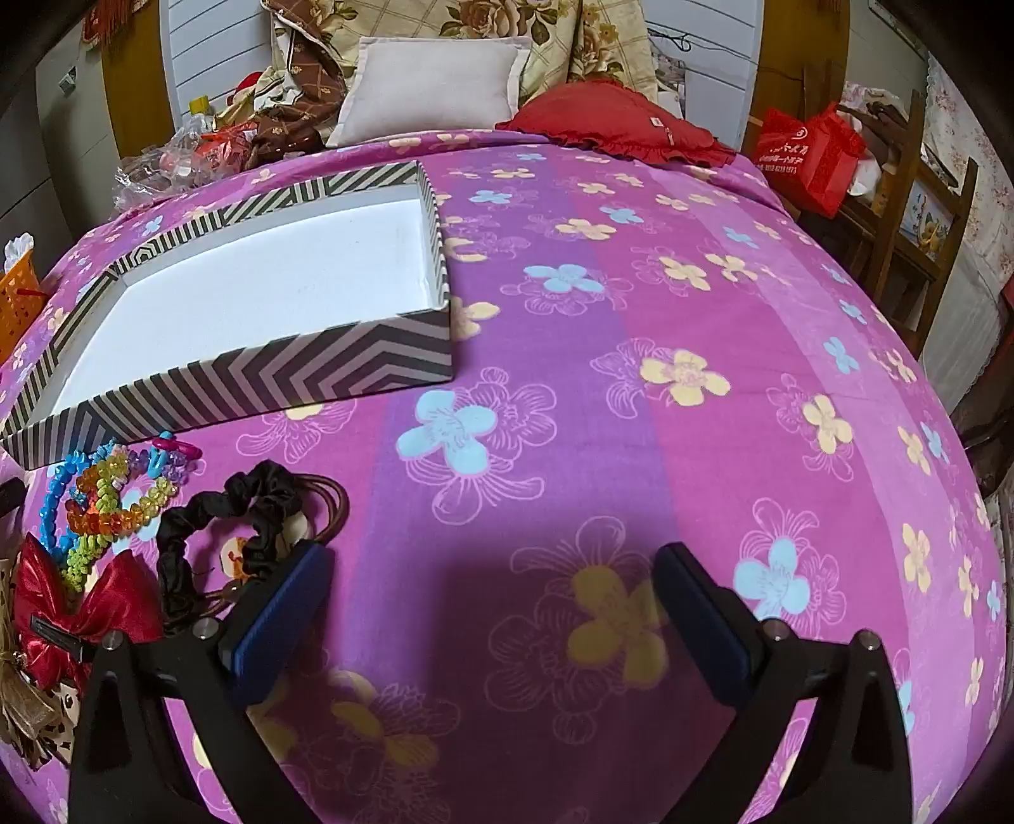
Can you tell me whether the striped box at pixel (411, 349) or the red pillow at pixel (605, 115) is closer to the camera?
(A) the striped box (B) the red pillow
(A) the striped box
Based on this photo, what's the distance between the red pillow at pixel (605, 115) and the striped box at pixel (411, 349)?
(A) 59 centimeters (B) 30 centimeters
(A) 59 centimeters
